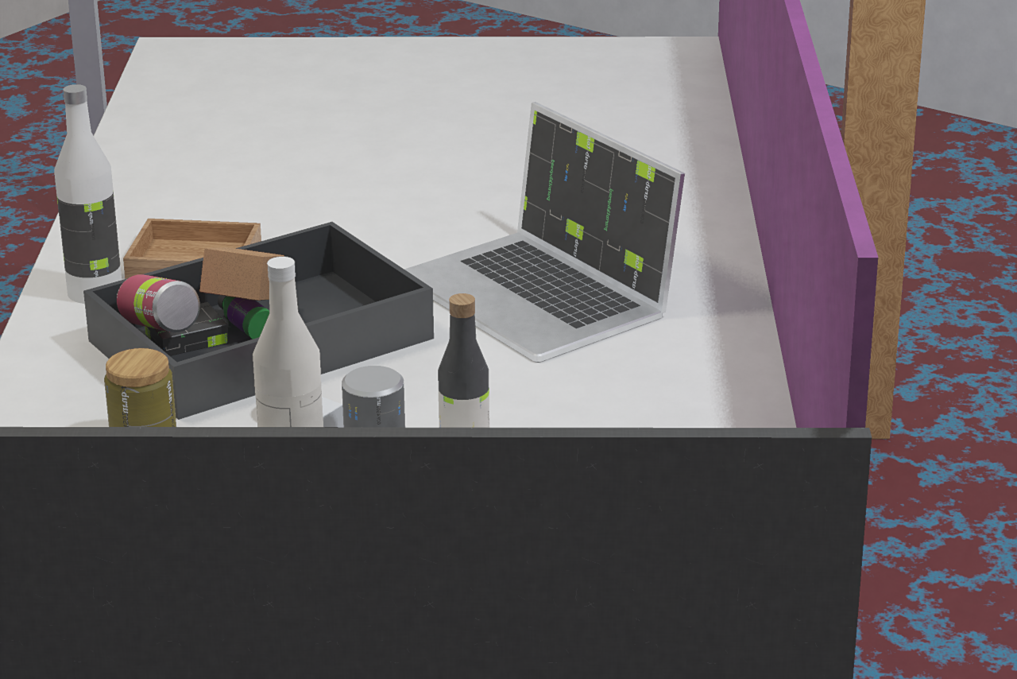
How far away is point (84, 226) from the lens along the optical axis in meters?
3.063

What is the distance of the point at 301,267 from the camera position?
3163mm

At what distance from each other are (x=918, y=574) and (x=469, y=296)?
152.4cm

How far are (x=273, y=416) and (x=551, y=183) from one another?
0.770 metres

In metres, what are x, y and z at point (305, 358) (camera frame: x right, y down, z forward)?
(-0.229, 0.022, 2.560)

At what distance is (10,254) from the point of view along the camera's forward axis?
5021 millimetres

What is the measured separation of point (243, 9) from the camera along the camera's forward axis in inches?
254.16

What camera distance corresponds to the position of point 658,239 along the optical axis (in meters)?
3.041

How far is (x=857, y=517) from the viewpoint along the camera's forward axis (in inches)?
92.18

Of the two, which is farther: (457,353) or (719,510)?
(457,353)

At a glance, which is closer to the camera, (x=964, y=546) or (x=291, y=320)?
(x=291, y=320)

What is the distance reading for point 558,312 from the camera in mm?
3056

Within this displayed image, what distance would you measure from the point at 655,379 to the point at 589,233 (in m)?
0.323

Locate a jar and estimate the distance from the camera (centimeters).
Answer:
(139, 389), 271.9 centimeters

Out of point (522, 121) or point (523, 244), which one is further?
point (522, 121)

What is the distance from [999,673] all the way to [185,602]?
5.485 feet

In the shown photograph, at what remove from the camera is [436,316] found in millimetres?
3078

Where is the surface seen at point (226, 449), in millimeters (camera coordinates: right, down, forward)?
(-288, 112, 2314)
